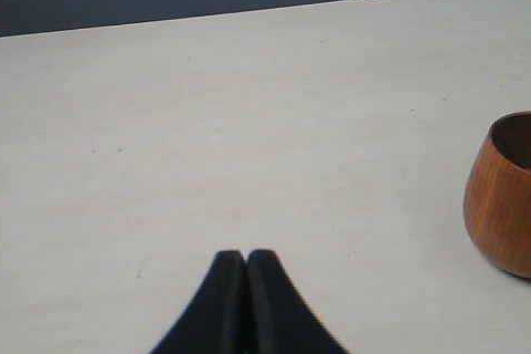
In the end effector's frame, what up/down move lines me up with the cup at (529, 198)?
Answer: 4.9 centimetres down
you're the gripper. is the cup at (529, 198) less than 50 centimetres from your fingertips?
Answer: yes
